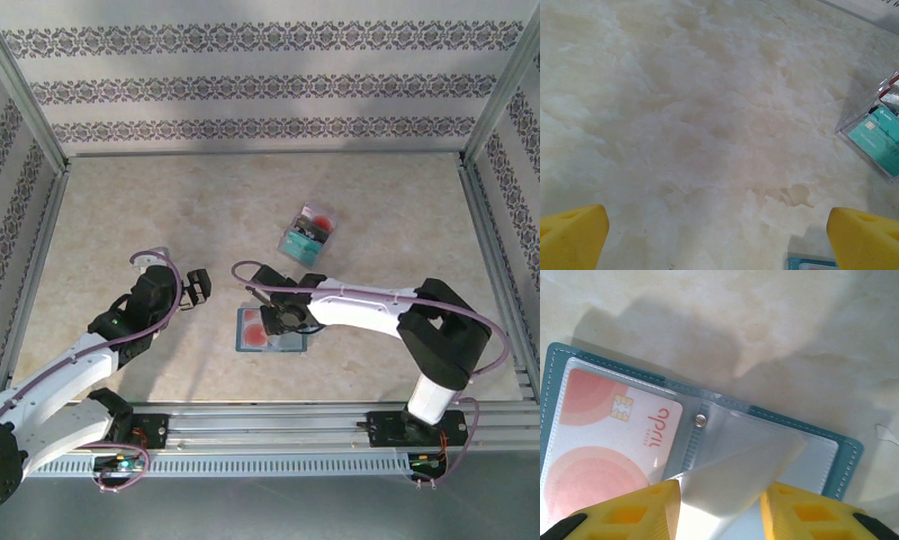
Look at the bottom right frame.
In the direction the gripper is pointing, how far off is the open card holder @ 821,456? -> Approx. 15 mm.
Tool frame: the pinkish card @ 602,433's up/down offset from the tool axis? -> Up 16 mm.
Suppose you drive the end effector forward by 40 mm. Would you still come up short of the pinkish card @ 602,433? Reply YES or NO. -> NO.
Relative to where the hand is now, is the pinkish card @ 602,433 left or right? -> Left.
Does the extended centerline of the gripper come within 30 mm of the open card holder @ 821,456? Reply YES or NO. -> NO.
